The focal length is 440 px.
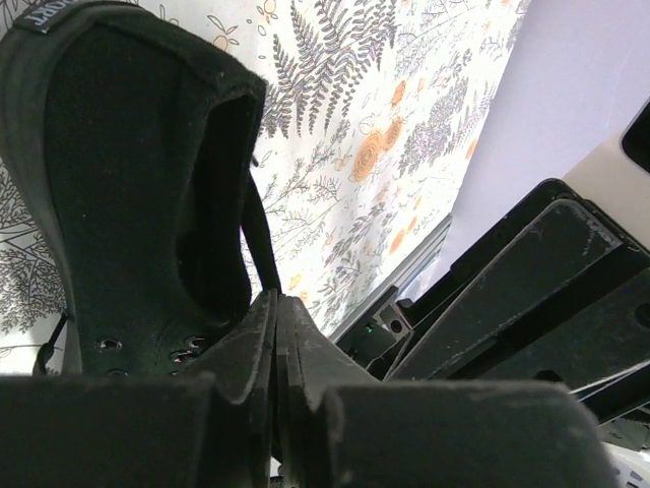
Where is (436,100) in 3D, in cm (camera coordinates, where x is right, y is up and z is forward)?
(11.0, 14.3, 44.7)

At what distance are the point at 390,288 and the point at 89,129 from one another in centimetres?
57.3

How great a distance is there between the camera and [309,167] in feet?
0.968

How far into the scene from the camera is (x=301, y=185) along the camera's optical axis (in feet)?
0.977

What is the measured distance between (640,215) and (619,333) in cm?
4.4

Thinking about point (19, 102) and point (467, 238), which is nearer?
point (19, 102)

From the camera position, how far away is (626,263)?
134 millimetres

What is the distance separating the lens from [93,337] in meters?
0.147

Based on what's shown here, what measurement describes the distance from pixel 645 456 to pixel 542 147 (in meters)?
0.494

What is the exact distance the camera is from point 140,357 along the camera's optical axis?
15.6cm

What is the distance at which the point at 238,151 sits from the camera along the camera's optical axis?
12.2 cm

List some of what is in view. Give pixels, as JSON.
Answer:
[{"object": "thin black lace", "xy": [259, 232]}]

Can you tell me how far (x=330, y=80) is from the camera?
270 millimetres

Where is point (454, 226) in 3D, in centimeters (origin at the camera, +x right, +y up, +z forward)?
(23.0, 3.2, 80.6)

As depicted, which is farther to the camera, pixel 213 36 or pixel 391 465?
pixel 213 36

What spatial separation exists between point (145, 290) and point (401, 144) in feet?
1.105

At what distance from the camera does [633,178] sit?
0.154 metres

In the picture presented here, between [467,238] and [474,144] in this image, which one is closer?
[474,144]
